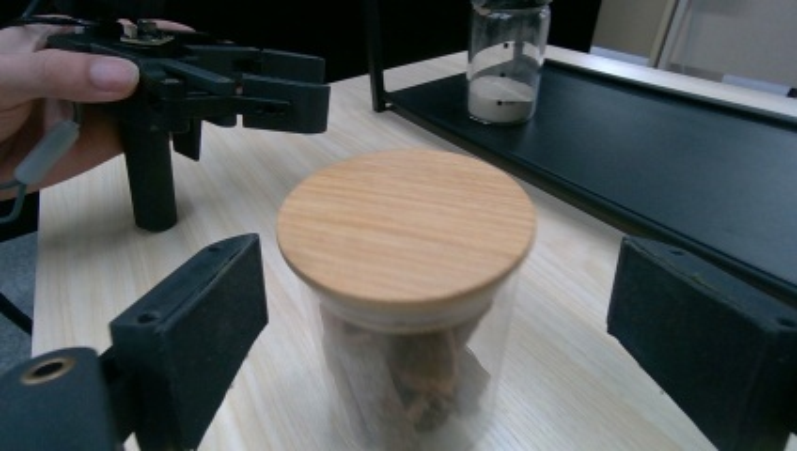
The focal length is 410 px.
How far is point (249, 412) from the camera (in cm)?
15.6
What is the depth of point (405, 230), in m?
0.100
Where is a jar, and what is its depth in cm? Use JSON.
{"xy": [510, 23], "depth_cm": 28.4}
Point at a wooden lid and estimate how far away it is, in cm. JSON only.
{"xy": [405, 224], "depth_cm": 10.2}
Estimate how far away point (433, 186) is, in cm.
11.5
